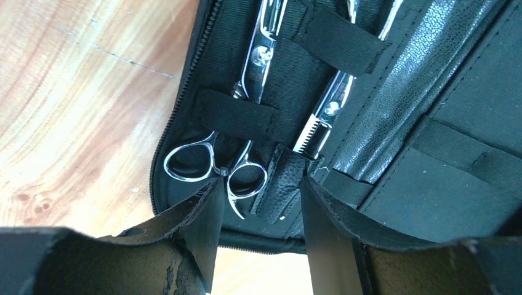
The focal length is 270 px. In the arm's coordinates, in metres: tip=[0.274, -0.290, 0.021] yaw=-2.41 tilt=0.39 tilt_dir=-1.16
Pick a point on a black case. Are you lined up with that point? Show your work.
Black case: pixel (419, 162)
Where the gripper would land: (263, 181)
Error right in the picture: about 0.089 m
Error up in the picture: about 0.010 m
Picture right, in the arm's axes = (cos(yaw), sin(yaw)) = (cos(-2.41), sin(-2.41)) = (-0.744, -0.668)
Picture up, in the arm's axes = (-sin(yaw), cos(yaw)) = (0.668, -0.744)
Move = error right * picture right + error up * picture up = 0.089 * (-0.744, -0.668) + 0.010 * (0.668, -0.744) = (-0.060, -0.067) m
Target = tip + move = (0.274, -0.290) + (-0.060, -0.067) = (0.214, -0.357) m
Length of the move = sqrt((-0.060)^2 + (-0.067)^2) = 0.090 m
Lined up (within 0.02 m)? 0.090 >= 0.02, so no
